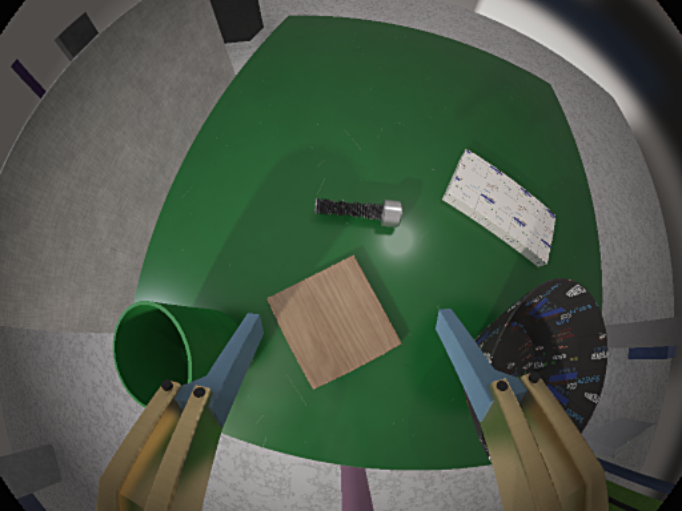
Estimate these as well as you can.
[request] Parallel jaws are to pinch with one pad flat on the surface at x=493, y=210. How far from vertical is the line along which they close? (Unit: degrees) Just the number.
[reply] 1
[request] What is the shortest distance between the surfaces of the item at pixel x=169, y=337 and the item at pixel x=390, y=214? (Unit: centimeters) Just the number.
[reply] 15.3
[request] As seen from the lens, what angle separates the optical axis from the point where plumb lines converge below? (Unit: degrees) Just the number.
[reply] 14
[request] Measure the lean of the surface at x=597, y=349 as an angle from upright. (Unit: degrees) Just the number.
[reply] 17
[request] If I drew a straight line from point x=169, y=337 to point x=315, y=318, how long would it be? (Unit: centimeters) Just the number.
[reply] 17.1
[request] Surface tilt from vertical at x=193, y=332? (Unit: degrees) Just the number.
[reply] 0
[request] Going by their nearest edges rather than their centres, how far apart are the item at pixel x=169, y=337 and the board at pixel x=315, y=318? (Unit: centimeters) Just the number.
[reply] 4.7
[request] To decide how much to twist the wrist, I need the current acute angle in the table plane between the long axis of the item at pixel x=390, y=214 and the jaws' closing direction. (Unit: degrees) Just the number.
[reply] 7
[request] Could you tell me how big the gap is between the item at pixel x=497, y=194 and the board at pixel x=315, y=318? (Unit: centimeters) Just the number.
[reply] 14.0
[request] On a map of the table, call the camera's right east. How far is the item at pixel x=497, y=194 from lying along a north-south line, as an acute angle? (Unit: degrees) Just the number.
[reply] 62
